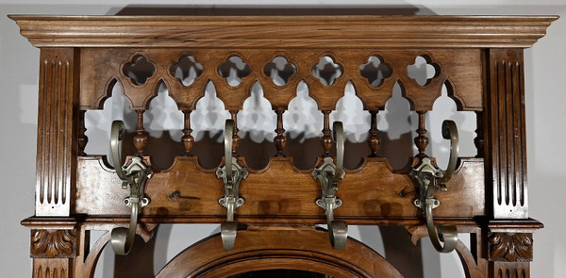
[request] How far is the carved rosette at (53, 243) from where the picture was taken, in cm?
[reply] 130.6
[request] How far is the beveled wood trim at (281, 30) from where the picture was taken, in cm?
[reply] 133.1
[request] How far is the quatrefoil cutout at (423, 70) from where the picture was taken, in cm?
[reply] 150.3
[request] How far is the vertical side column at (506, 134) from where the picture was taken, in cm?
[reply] 132.7
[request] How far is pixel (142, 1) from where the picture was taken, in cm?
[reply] 150.1
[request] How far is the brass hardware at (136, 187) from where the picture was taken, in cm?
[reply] 130.4
